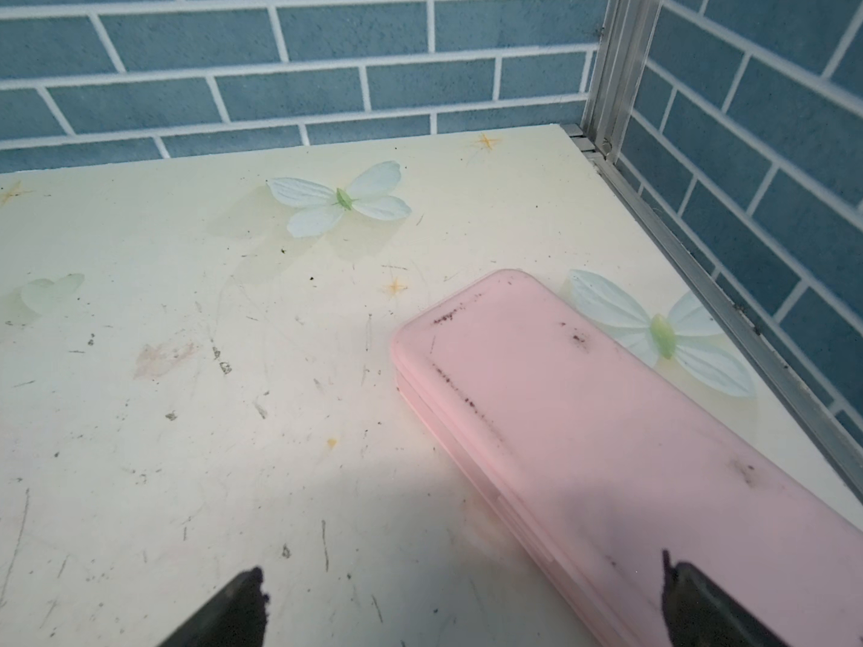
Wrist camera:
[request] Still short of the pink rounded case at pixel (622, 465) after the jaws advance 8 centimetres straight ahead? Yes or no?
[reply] No.
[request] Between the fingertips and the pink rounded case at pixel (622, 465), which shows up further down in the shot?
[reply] In the shot, the fingertips appear further down.
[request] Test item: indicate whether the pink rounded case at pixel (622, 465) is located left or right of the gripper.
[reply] Right, no doubt.
